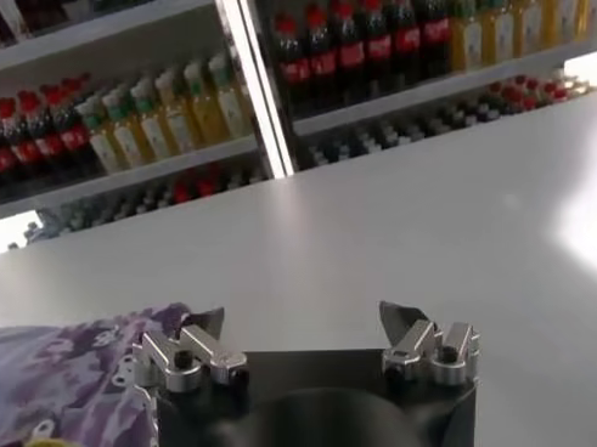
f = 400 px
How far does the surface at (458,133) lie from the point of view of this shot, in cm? 53.9cm
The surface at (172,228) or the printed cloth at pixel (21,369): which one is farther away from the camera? the surface at (172,228)
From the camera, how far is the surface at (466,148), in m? 0.494m
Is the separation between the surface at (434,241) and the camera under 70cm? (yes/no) yes
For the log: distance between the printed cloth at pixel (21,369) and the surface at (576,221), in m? 0.486m
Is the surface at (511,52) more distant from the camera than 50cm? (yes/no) yes
